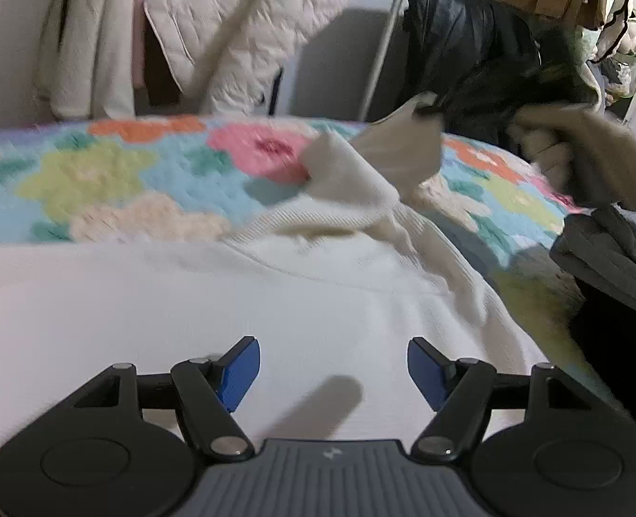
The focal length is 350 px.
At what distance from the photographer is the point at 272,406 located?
0.166 meters

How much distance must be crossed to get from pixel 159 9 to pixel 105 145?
376 millimetres

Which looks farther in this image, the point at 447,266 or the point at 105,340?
the point at 447,266

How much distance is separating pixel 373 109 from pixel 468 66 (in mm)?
317

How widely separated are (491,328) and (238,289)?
18.0cm

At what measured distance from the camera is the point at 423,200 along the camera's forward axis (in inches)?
16.68

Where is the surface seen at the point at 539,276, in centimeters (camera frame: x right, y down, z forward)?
(24.6, 2.0, 33.8)

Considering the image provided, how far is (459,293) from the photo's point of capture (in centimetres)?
25.8

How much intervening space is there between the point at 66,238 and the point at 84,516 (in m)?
0.268

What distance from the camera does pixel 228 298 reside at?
22.0cm

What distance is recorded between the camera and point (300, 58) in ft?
3.316

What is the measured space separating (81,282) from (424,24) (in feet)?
3.112

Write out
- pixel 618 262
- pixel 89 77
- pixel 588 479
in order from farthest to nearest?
pixel 89 77
pixel 618 262
pixel 588 479

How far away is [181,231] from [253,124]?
26.6cm

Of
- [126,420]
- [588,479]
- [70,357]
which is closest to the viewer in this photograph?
[588,479]

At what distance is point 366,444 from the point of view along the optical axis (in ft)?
0.206

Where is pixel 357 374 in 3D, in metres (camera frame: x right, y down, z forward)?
(0.021, 0.064, 0.187)

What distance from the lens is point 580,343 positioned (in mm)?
255

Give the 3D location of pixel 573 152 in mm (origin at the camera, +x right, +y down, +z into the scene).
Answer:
(220, -93, 236)

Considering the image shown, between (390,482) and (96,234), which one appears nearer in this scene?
(390,482)

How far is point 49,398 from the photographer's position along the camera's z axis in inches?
5.54

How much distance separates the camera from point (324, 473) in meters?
0.054

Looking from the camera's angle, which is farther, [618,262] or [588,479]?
[618,262]
